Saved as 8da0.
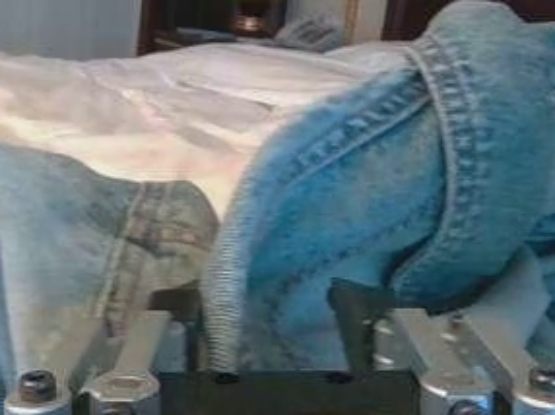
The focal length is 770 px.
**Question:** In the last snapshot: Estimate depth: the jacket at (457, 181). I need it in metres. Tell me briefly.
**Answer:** Approximately 0.26 metres.

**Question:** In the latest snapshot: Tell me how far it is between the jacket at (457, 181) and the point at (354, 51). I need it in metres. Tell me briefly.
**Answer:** Somewhere around 1.90 metres.

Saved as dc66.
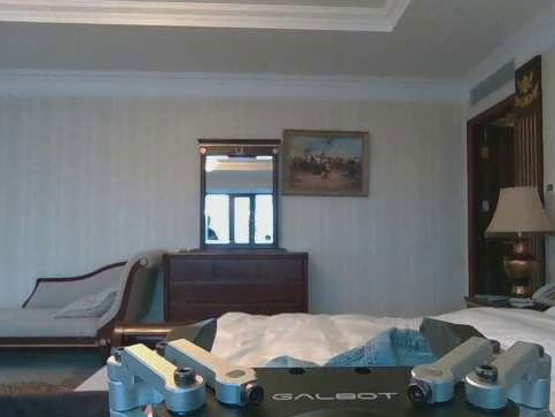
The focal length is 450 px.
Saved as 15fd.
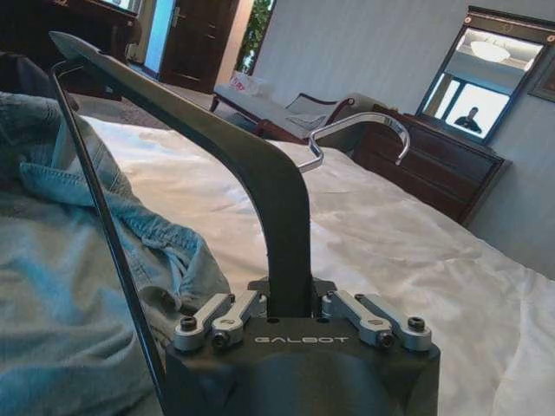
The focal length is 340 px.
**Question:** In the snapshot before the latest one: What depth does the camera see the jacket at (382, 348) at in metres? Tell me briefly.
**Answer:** Depth: 0.74 metres.

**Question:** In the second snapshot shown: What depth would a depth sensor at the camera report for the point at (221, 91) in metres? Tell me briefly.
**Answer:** Somewhere near 4.24 metres.

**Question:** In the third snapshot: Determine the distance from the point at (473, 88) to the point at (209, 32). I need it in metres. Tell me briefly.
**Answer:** ~3.64 metres

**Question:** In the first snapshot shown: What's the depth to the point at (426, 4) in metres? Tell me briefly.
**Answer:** That's 2.38 metres.

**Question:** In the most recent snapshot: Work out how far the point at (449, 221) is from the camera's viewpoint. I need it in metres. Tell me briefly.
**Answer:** It's roughly 1.39 metres from the lens.

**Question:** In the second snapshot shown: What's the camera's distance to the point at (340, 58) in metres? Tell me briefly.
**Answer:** About 3.83 metres from the camera.

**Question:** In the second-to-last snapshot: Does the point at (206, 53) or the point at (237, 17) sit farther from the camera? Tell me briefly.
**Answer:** The point at (206, 53) sits farther back.

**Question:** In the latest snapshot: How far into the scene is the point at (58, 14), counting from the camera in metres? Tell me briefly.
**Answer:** It's about 2.92 metres away.

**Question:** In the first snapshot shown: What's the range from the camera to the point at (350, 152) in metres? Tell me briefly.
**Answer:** Estimated at 0.25 metres.

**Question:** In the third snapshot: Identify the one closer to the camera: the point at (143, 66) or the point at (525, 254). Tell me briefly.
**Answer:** The point at (525, 254).

